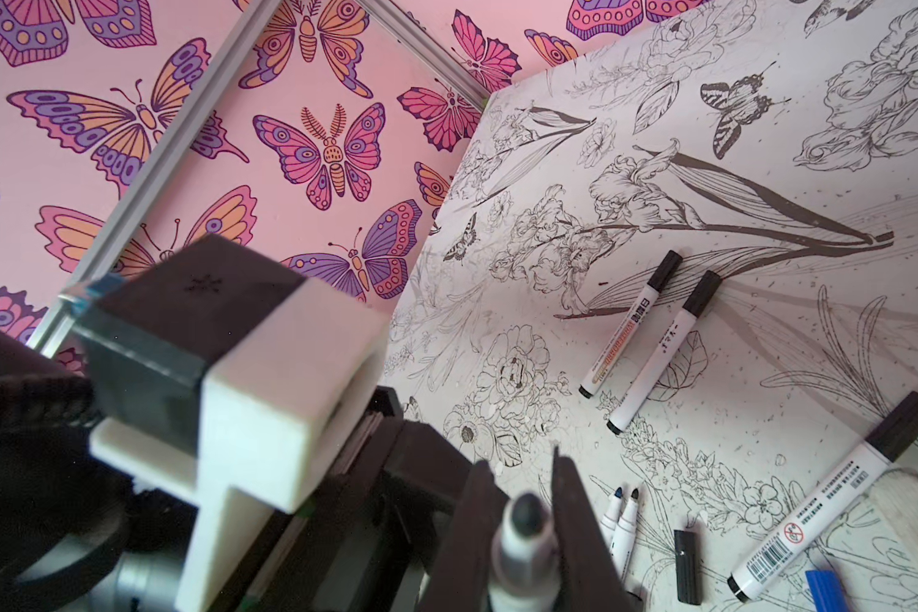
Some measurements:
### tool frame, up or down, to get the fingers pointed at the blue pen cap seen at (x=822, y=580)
down

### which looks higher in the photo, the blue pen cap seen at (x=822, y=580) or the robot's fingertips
the robot's fingertips

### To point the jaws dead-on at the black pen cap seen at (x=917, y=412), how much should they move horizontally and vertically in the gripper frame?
right: 195 mm, then down: 70 mm

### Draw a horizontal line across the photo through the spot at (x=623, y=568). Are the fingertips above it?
yes

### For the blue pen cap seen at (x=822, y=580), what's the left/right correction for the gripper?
right: 148 mm

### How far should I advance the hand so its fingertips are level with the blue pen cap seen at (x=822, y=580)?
about 53 mm

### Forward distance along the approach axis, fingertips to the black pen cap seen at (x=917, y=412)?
about 88 mm

